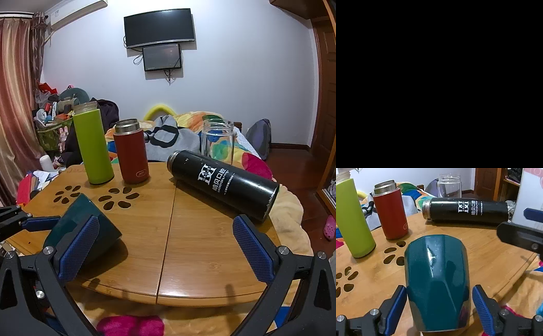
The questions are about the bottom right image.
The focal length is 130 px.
**Question:** the depth at the round wooden table at <491, 254>?
a. 21.6 cm
b. 10.0 cm
**Answer:** a

**Question:** I want the one farther from the camera, point <368, 169> or the dark teal faceted cup at <438, 285>.
a. the dark teal faceted cup at <438, 285>
b. point <368, 169>
**Answer:** b

**Question:** Checking: how far is point <341, 214> from my camera right now?
a. 17.1 cm
b. 30.1 cm
**Answer:** a

**Question:** Depth-wise, point <459, 185> or point <399, 259>: which comes first?
a. point <399, 259>
b. point <459, 185>
**Answer:** a

**Question:** Point <540, 274> vs point <379, 177>: is the first one farther from the camera?
a. No
b. Yes
**Answer:** a

